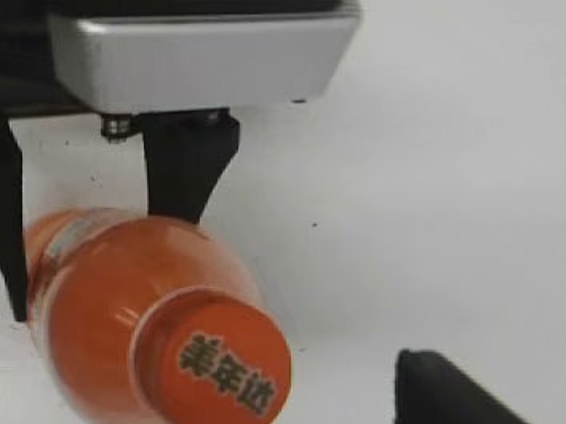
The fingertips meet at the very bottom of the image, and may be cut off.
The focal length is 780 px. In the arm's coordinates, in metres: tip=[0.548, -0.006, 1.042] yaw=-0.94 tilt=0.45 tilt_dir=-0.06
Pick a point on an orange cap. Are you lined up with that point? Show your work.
Orange cap: pixel (226, 368)
Spot straight below the gripper: (142, 366)
Error right in the picture: about 0.015 m
Error up in the picture: about 0.000 m
Picture right, in the arm's axes = (cos(yaw), sin(yaw)) = (cos(-0.94), sin(-0.94)) = (0.590, -0.808)
Picture up, in the arm's axes = (-sin(yaw), cos(yaw)) = (0.808, 0.590)
Move = error right * picture right + error up * picture up = 0.015 * (0.590, -0.808) + 0.000 * (0.808, 0.590) = (0.009, -0.012) m
Goal = tip + move = (0.548, -0.006) + (0.009, -0.012) = (0.557, -0.018) m
Distance to move = sqrt(0.009^2 + (-0.012)^2) = 0.015 m
Lined up (within 0.02 m)? 0.015 < 0.02, so yes
